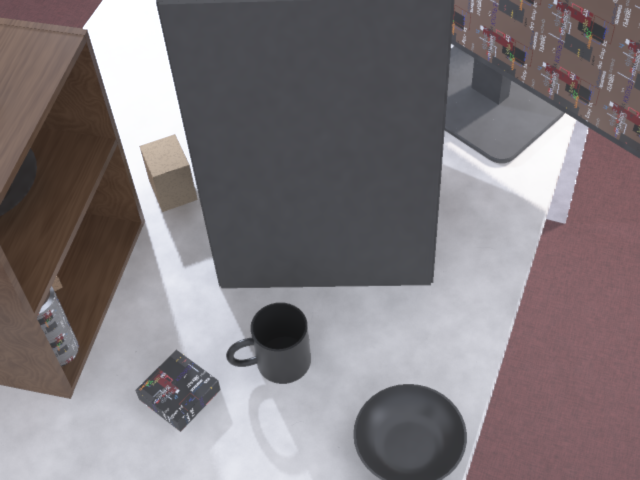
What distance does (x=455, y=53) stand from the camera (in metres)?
1.658

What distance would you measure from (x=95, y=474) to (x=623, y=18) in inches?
33.94

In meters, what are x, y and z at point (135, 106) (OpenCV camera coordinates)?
(-0.293, -0.212, 1.635)

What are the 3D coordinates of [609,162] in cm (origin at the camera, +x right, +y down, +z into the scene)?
(65.3, -17.5, 232.3)

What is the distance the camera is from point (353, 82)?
1.098 meters

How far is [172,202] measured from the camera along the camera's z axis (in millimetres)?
1496

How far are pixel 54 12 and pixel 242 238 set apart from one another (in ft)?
5.339

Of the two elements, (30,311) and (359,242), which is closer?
(30,311)

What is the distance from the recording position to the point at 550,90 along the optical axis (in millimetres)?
1462

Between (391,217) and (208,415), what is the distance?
341mm

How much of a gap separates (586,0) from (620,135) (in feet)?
0.677

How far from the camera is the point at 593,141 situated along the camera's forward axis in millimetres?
2362

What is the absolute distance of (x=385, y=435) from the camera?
50.12 inches

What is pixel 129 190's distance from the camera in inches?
56.09

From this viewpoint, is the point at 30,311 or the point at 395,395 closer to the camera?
the point at 30,311

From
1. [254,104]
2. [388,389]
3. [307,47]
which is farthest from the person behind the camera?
[388,389]

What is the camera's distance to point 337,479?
124.6 centimetres
